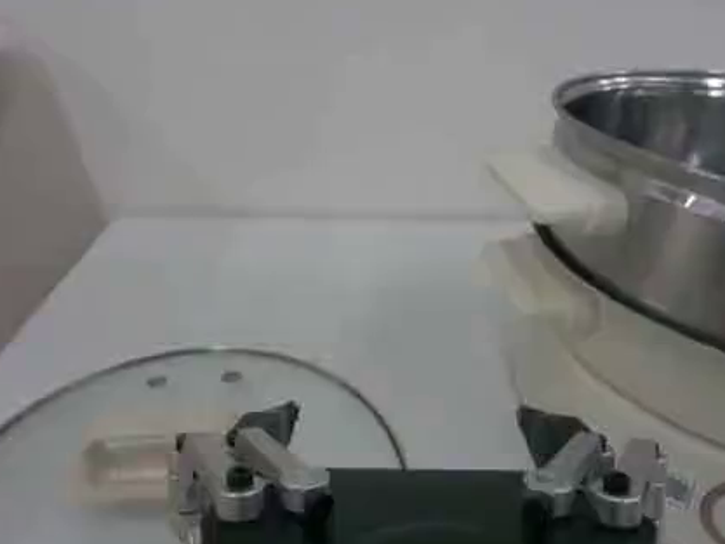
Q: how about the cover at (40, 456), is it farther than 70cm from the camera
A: no
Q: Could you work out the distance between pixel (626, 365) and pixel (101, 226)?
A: 65.8cm
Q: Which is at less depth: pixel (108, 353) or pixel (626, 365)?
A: pixel (626, 365)
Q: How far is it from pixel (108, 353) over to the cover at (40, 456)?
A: 11.3cm
